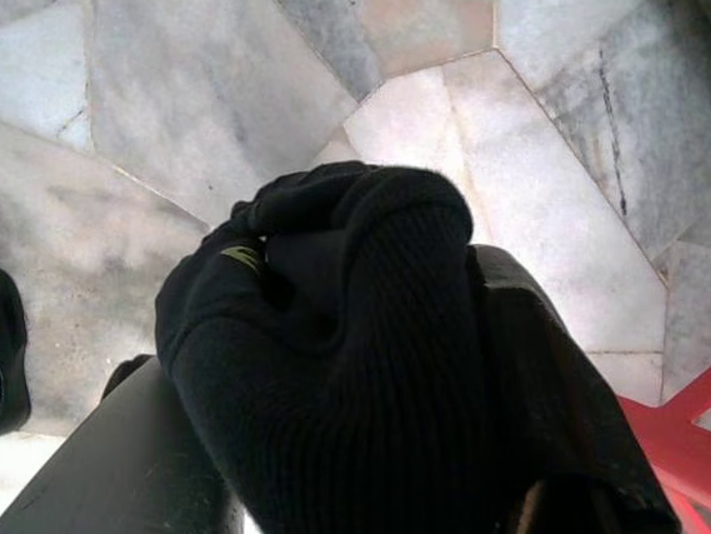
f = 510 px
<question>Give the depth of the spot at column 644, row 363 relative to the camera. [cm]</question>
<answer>approximately 72.6 cm</answer>
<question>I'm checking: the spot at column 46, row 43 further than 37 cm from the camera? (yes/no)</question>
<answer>yes</answer>
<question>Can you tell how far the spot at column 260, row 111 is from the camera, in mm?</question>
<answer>approximately 622 mm</answer>
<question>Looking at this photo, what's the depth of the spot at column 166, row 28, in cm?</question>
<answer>approximately 60.3 cm</answer>
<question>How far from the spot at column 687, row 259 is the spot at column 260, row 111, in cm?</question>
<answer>approximately 63.3 cm</answer>
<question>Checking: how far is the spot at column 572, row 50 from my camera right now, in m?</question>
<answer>approximately 0.679 m</answer>
